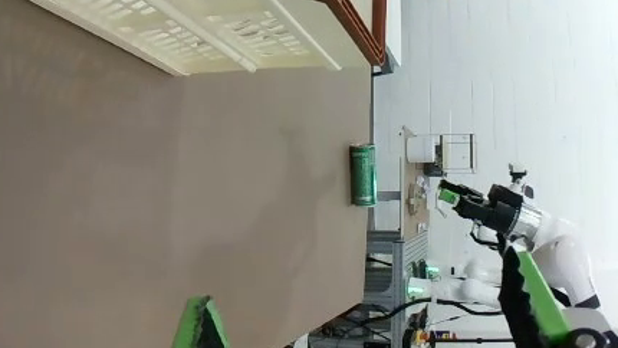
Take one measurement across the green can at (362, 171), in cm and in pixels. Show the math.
Physical span ≈ 13.6 cm
Opposite edges: (362, 144), (364, 206)
Span in the image = sqrt((364 - 362)^2 + (206 - 144)^2) = 62 px
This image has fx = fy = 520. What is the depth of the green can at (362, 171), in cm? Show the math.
Depth = focal length * physical span / span in the image = 520 * 13.6 / 62 = 114.1 cm
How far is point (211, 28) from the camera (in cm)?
36.2
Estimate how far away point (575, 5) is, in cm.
404.1
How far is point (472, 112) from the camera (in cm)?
436.4
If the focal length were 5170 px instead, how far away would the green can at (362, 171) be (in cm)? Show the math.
Depth = focal length * physical span / span in the image = 5170 * 13.6 / 62 = 1134.1 cm
